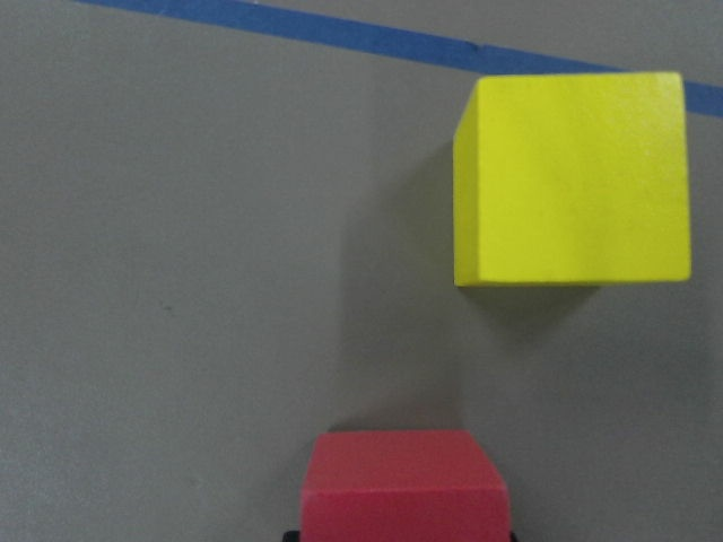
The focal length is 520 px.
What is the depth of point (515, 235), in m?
0.13
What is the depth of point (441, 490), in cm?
12.2
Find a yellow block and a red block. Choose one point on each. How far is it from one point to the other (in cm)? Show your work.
Yellow block: at (571, 163), depth: about 12.7 cm
Red block: at (377, 486), depth: about 12.5 cm
Difference across the image: about 9.1 cm
Depth difference = 12.7 - 12.5 = 0.2 cm
Straight-line distance = sqrt(difference across the image^2 + depth difference^2) = sqrt(9.1^2 + 0.2^2) = 9.1 cm
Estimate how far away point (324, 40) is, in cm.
18.1
